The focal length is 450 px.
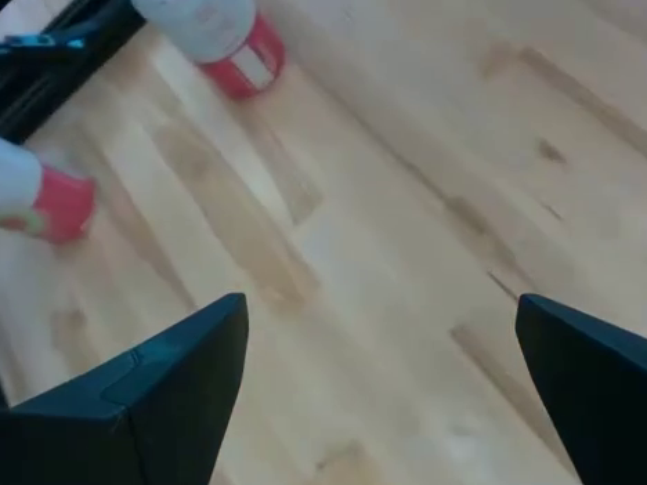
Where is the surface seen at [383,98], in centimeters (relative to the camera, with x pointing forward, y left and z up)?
(34.1, -4.6, 10.9)

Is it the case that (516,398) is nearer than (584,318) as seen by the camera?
No

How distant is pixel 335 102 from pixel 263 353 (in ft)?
0.649

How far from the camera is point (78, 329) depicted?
1.281 ft

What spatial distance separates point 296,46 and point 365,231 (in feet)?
0.588

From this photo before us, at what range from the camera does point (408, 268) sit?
0.991 ft

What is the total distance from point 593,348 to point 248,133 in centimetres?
34.0

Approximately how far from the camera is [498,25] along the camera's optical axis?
0.322m

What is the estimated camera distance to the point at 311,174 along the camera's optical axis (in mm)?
347

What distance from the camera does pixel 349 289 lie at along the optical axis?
31.3cm

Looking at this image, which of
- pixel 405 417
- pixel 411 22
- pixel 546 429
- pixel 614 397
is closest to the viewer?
pixel 614 397

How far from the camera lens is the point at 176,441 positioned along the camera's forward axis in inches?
2.85

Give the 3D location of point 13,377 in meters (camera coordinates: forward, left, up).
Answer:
(0.403, 0.266, -0.117)

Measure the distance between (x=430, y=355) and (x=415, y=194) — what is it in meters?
0.110

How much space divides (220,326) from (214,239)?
0.283 meters

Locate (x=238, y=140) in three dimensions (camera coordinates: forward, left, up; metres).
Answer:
(0.381, 0.070, 0.085)

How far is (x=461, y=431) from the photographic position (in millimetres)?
265

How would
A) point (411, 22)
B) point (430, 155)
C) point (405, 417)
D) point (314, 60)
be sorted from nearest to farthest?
point (405, 417)
point (430, 155)
point (411, 22)
point (314, 60)

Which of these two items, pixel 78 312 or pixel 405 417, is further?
pixel 78 312

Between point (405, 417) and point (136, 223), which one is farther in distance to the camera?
point (136, 223)

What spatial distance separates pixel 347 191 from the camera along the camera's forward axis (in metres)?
0.332

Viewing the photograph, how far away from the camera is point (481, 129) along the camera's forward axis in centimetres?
30.7

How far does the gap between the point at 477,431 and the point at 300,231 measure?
17.9 cm
